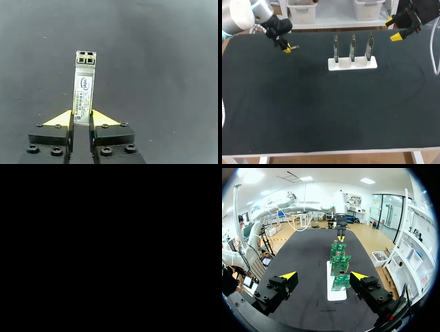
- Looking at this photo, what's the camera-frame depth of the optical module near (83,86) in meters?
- Approximately 0.097 m
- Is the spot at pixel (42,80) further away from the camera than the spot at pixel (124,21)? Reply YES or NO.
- NO
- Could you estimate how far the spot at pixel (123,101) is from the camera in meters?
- Approximately 0.157 m
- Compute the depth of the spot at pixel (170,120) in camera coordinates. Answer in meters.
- Approximately 0.162 m
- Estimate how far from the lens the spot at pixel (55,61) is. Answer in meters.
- Approximately 0.153 m
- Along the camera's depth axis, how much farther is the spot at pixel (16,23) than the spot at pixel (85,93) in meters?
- Approximately 0.055 m
